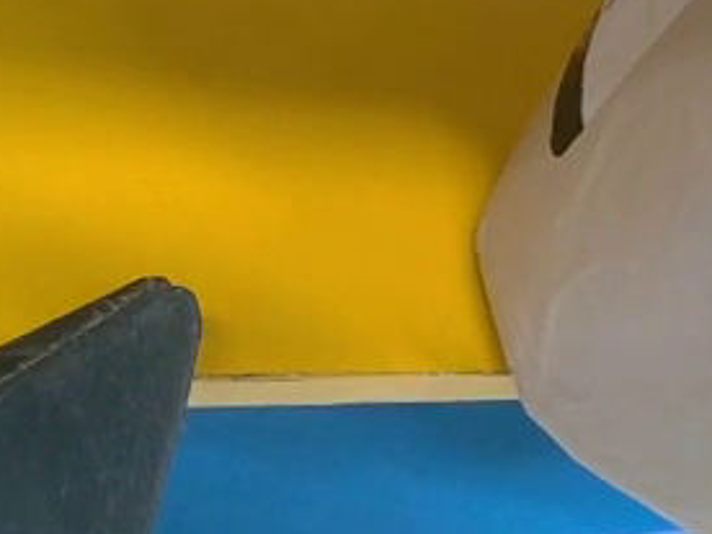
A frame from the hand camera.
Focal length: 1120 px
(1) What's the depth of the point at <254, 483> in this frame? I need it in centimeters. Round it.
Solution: I'd say 32 cm.
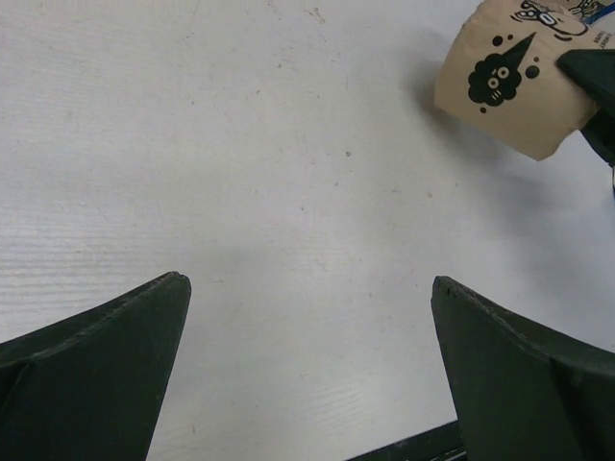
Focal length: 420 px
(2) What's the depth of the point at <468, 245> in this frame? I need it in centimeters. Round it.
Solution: I'd say 39 cm.
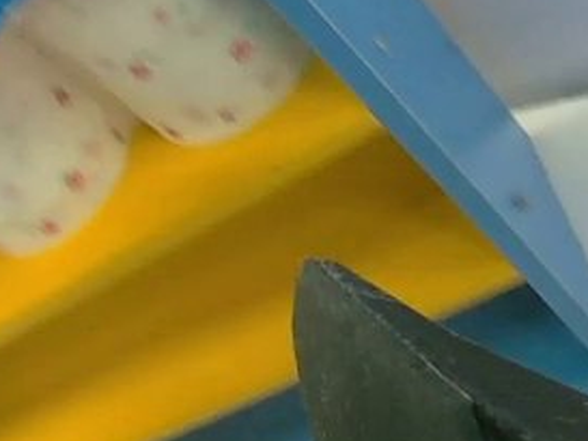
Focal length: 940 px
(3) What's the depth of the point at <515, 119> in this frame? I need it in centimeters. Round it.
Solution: I'd say 70 cm.
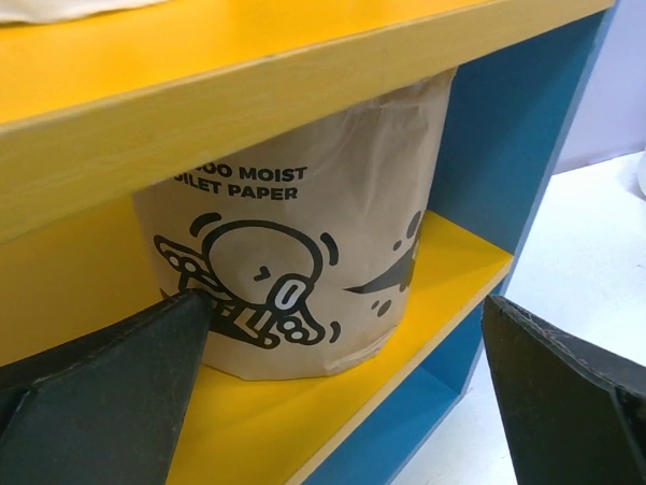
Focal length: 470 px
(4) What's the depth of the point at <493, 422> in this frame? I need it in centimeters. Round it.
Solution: I'd say 32 cm.
